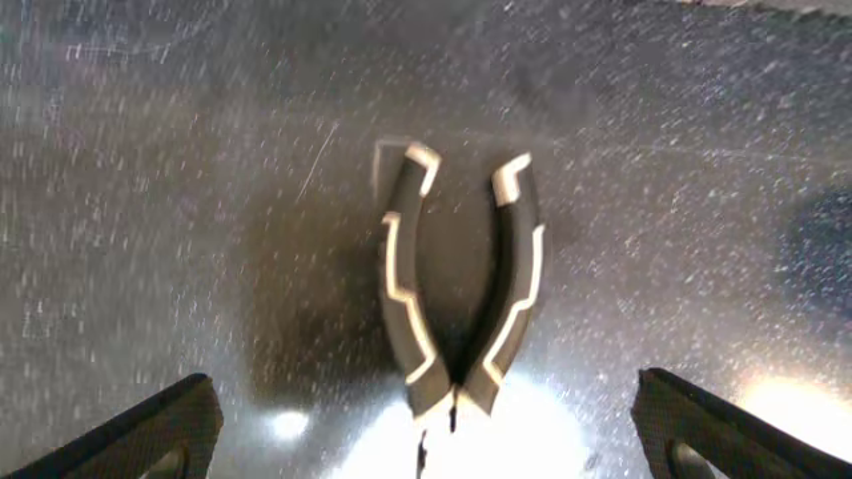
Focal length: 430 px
planar fingertip move to the pliers: Right by 8 mm, down by 40 mm
the pliers ahead of fingertips along the approach axis: 36 mm
